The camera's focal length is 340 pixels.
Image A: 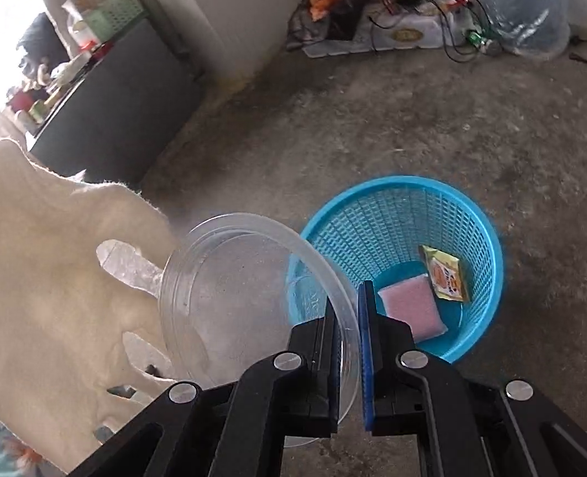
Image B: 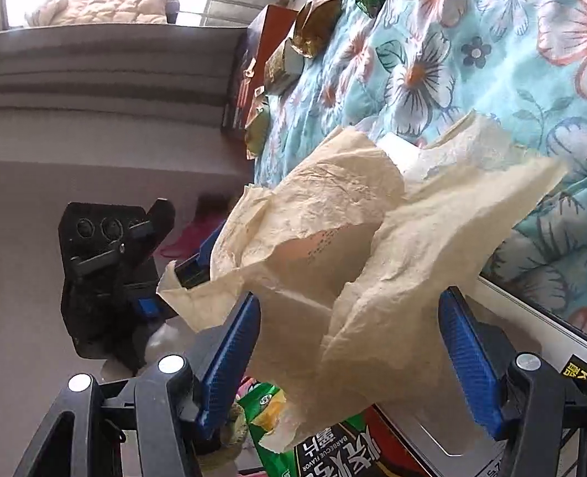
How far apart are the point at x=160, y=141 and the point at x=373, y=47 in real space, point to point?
1.311 metres.
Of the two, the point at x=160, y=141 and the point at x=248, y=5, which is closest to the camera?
The point at x=160, y=141.
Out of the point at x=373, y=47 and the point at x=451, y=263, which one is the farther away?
The point at x=373, y=47.
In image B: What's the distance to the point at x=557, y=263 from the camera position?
0.113 metres.
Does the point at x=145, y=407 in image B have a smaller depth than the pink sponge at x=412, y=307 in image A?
Yes.
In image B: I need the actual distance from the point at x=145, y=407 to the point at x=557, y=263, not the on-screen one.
0.155 metres.
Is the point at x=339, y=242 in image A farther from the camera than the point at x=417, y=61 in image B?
Yes.
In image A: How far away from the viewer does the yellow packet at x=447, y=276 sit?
0.462 metres.
